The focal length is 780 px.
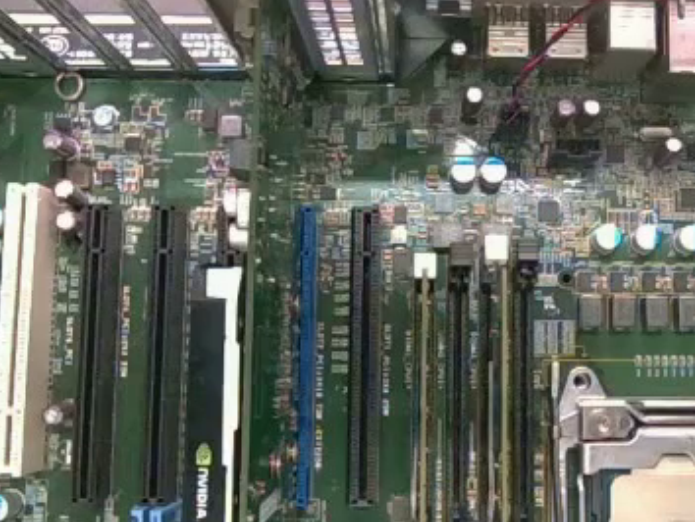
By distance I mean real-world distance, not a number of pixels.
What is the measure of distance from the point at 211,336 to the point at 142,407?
0.08m

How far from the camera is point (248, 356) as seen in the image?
6.91 inches

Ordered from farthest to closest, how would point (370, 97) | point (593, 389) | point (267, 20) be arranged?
point (370, 97), point (593, 389), point (267, 20)

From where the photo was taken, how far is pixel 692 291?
23.4cm

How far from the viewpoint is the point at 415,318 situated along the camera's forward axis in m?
0.24

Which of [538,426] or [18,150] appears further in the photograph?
[18,150]

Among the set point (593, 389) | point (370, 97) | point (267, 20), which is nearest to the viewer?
point (267, 20)

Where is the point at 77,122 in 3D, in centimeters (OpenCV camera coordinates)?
(-8.5, -4.4, 26.1)

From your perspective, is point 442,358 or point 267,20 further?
point 442,358

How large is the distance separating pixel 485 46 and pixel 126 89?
116mm

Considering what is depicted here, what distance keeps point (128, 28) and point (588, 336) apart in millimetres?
162

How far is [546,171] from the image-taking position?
0.24m

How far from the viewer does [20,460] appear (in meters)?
0.23

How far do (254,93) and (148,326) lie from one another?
0.322 ft

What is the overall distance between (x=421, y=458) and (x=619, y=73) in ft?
0.44

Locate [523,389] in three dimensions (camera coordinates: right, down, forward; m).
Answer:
(0.055, 0.040, 0.236)

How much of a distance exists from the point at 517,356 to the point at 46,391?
0.14m

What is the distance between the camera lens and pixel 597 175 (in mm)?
243

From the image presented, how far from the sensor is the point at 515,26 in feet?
0.77

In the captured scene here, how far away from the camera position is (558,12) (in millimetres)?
231

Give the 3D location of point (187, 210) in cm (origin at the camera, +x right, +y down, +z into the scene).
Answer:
(-5.0, -1.6, 25.5)

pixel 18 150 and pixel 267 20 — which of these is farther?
pixel 18 150

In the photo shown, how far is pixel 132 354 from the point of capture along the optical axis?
0.822 ft
